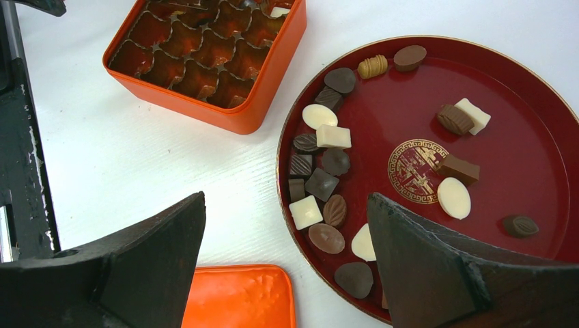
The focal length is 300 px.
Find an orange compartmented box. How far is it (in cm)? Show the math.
Pixel: (199, 52)
Endpoints: (128, 15), (285, 71)
Size in pixels = sqrt((285 - 128)^2 + (71 - 15)^2) = 167 px
Real size: about 19.4 cm
Distance from the camera = focal length * real size / size in pixels = 300 * 19.4 / 167 = 34.9 cm
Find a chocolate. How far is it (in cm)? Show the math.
Pixel: (352, 276)
Endpoints: (342, 265), (369, 290)
Size in pixels = sqrt((369 - 342)^2 + (290 - 265)^2) = 37 px
Real size: about 3.2 cm
Distance from the camera = focal length * real size / size in pixels = 300 * 3.2 / 37 = 25.9 cm
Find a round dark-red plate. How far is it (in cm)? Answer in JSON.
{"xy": [524, 150], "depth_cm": 30.4}
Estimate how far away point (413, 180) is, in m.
0.30
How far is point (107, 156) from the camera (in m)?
0.35
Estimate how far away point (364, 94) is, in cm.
33.9
